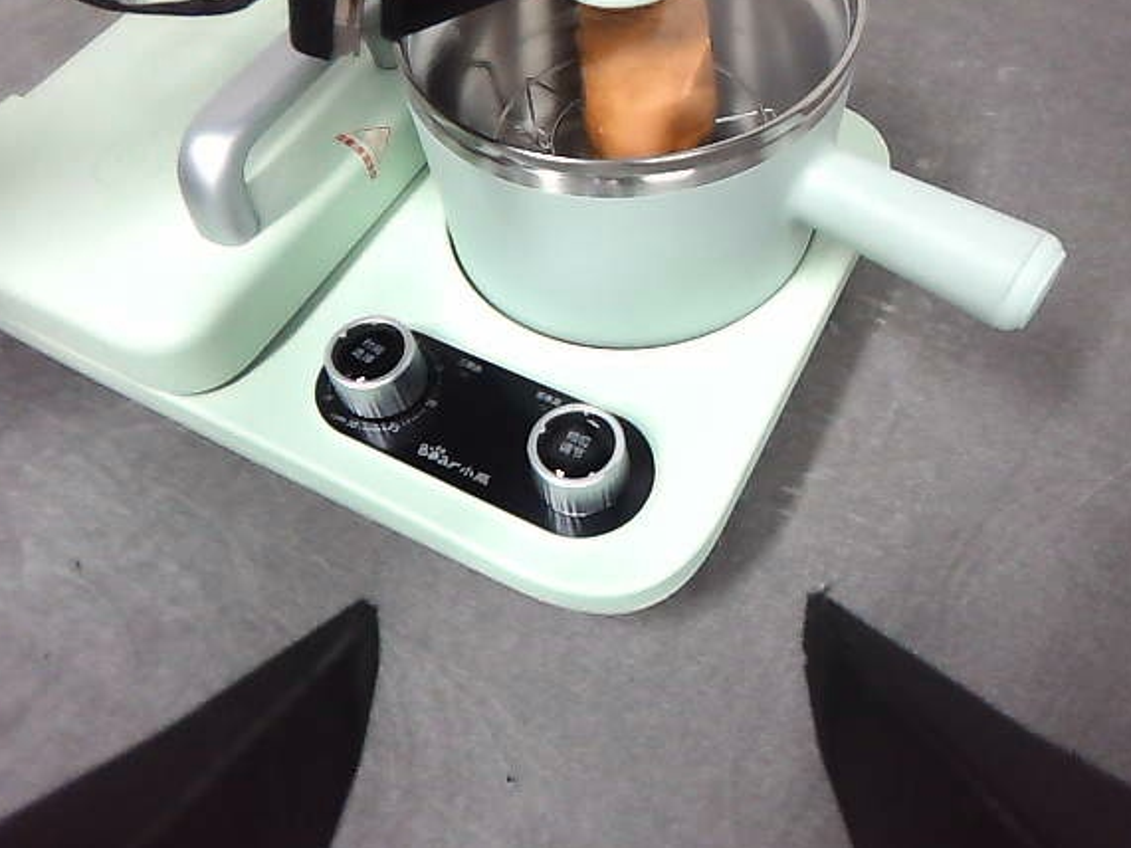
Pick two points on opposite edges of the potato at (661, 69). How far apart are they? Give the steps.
Real size: about 4.5 cm
Endpoints: (582, 77), (714, 65)
Size in pixels = sqrt((714 - 582)^2 + (77 - 65)^2) = 133 px
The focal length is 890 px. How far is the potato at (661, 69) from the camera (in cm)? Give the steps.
Depth = focal length * real size / size in pixels = 890 * 4.5 / 133 = 30.1 cm
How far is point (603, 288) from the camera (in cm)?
31.0
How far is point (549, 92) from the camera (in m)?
0.374
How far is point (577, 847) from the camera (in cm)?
30.0
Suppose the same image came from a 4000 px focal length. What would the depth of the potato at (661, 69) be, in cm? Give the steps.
Depth = focal length * real size / size in pixels = 4000 * 4.5 / 133 = 135.3 cm
